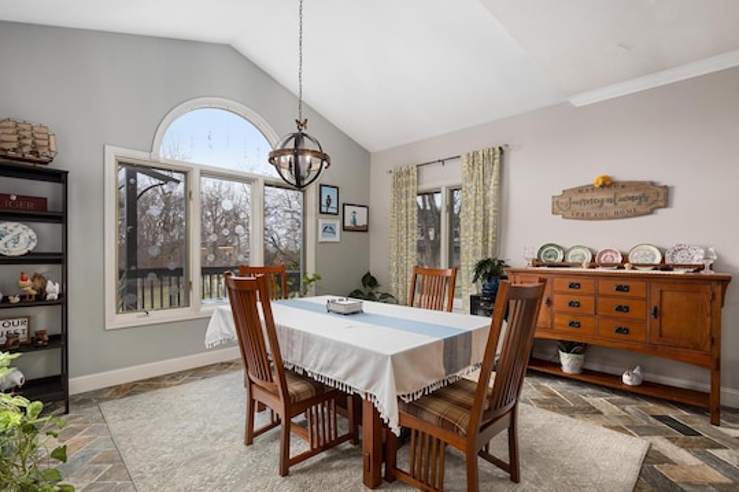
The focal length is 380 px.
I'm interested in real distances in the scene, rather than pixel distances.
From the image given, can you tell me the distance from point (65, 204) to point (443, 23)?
3.37 m

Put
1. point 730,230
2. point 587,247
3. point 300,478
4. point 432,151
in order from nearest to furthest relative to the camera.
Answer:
point 300,478 → point 730,230 → point 587,247 → point 432,151

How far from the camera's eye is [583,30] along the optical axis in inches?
113

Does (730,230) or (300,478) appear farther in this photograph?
(730,230)

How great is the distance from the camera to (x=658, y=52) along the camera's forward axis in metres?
2.99

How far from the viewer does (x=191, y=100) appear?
12.9 ft

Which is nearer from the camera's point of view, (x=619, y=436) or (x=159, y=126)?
(x=619, y=436)

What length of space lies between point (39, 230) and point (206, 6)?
234 centimetres

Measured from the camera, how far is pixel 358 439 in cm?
238

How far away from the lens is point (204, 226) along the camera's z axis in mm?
4128

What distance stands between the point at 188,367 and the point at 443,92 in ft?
13.0

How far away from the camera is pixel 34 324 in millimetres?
3011

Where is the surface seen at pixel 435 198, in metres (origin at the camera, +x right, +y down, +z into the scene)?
(0.87, -0.63, 5.01)

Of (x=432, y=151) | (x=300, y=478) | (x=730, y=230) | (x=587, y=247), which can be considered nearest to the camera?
(x=300, y=478)

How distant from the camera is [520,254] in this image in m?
4.10

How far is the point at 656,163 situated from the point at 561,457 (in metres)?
2.60

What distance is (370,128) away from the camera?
16.9 feet

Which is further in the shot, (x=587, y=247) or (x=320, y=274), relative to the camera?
(x=320, y=274)

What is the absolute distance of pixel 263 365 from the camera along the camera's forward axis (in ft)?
6.73

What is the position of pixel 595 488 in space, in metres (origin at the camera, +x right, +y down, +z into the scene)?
(1.16, 1.25, 1.90)

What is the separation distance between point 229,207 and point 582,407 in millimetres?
3924

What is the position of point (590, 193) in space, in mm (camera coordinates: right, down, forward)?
(2094, -491, 3614)

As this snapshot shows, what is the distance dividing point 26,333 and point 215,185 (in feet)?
6.85
